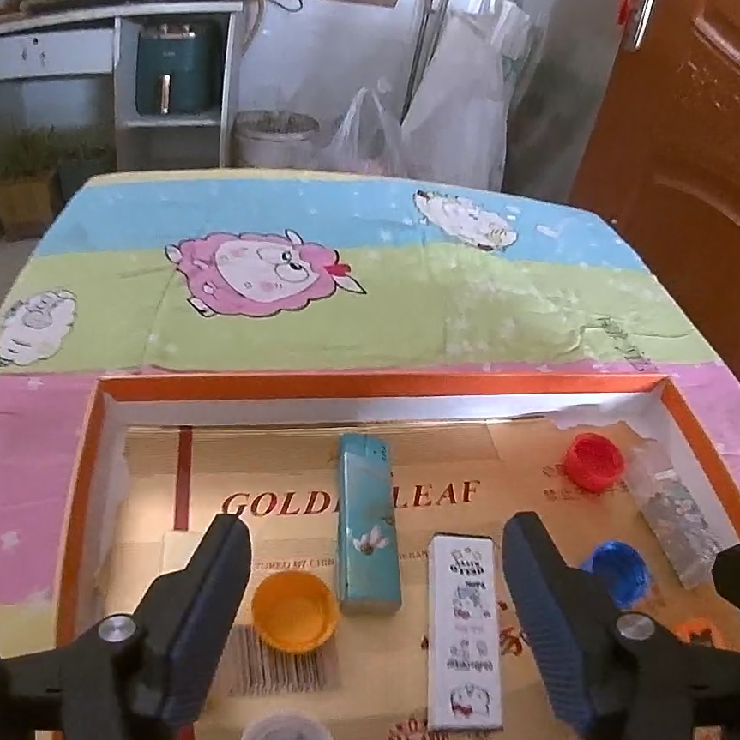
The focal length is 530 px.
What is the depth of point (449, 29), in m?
1.249
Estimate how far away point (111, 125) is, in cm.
140.7
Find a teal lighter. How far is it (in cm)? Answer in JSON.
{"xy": [369, 524], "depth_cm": 19.9}
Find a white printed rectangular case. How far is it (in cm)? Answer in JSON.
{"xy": [466, 631], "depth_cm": 17.0}
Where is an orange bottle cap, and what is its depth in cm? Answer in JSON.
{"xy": [294, 610], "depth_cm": 17.0}
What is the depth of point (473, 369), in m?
0.300
